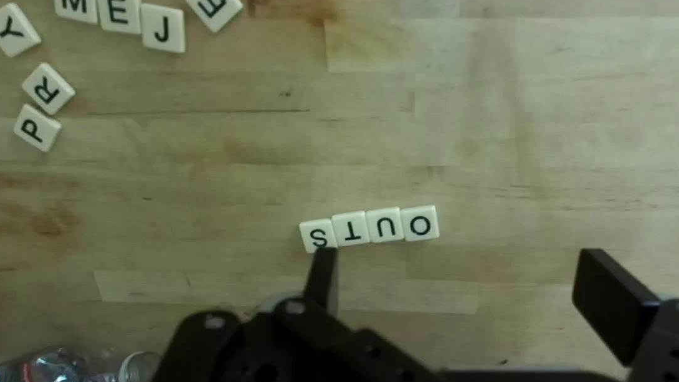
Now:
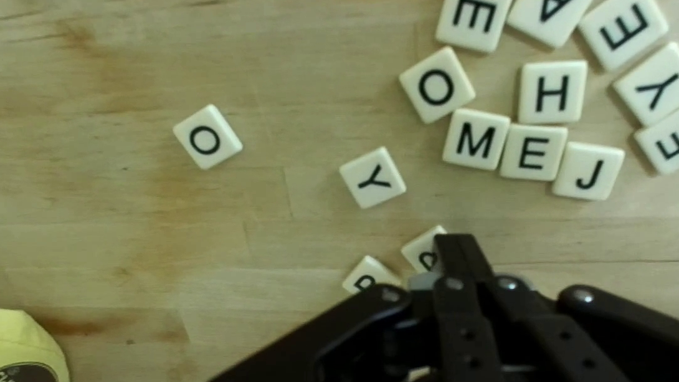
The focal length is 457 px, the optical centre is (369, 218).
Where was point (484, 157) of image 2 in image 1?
[84, 12]
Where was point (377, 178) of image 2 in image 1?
[11, 28]
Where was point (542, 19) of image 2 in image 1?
out of view
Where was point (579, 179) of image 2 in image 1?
[156, 33]
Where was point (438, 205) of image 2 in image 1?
[72, 58]
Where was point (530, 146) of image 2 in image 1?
[113, 3]
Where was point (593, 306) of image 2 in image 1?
on the gripper
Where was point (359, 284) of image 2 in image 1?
[26, 129]
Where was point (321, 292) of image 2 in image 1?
[4, 141]
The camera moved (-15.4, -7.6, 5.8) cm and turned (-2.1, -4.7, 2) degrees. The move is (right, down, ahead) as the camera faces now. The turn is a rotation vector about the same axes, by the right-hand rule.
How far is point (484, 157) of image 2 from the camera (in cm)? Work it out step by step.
Same point in image 1: (84, 12)
Lens distortion: small
Corrected for the turn = (84, 12) rotated by (2.1, 4.7, -2) degrees = (123, 11)
Shift in x = 123 - 484 = -361 px
Pixels from centre = 123 - 369 = -246 px
Depth = (focal length · move right - pixels from centre · move ahead) / shift = (457 · (-15.4) - (-246) · 5.8) / (-361) = (-7037.8 - (-1426.8)) / (-361) = -5611 / (-361) = 15.5 cm
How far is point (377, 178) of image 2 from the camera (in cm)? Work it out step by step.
Same point in image 1: (11, 28)
Lens distortion: small
Corrected for the turn = (11, 28) rotated by (2.1, 4.7, -2) degrees = (57, 31)
Shift in x = 57 - 377 = -320 px
Pixels from centre = 57 - 369 = -312 px
Depth = (focal length · move right - pixels from centre · move ahead) / shift = (457 · (-15.4) - (-312) · 5.8) / (-320) = (-7037.8 - (-1809.6)) / (-320) = -5228.2 / (-320) = 16.3 cm
